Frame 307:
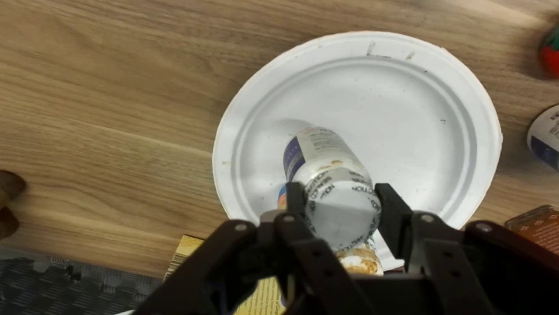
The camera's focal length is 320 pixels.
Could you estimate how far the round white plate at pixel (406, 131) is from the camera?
9.9 inches.
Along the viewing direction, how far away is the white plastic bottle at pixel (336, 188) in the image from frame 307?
5.8 inches.
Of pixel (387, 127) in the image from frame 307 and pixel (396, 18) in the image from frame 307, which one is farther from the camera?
Pixel (387, 127) in the image from frame 307.
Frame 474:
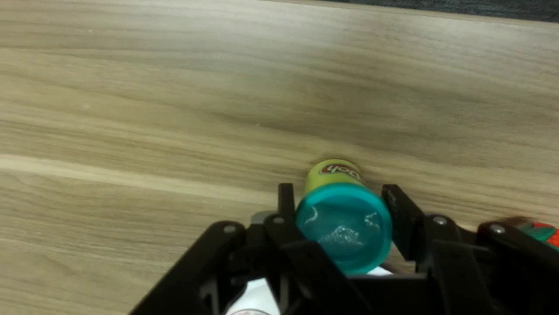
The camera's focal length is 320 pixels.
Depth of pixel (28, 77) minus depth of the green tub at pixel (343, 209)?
2.2 inches.
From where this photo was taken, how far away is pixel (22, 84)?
8.3 inches.
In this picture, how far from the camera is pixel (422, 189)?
8.1 inches.
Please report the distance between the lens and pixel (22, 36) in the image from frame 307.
9.1 inches.
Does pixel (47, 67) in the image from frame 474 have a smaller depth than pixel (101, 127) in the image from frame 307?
Yes.
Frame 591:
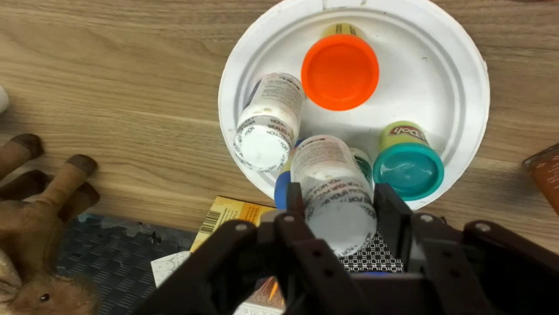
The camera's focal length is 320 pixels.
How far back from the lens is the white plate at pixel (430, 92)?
10.1 inches.
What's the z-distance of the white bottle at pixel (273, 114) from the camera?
8.6 inches.
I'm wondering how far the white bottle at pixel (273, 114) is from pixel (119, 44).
6.8 inches.
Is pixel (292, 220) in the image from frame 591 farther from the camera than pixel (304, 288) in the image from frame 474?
Yes.
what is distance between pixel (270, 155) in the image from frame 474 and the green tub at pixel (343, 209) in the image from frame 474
2.8 inches.
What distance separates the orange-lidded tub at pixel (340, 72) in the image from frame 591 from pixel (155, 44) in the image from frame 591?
6.7 inches.
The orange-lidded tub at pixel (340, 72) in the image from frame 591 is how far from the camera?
8.3 inches.
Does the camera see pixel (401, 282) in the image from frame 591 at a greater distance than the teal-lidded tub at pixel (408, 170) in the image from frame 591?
No.
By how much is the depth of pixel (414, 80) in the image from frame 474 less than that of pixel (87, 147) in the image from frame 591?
7.4 inches.
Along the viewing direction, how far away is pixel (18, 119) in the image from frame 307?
10.4 inches.
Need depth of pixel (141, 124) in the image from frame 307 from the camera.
10.3 inches.
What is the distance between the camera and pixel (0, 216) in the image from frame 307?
11.8 inches.
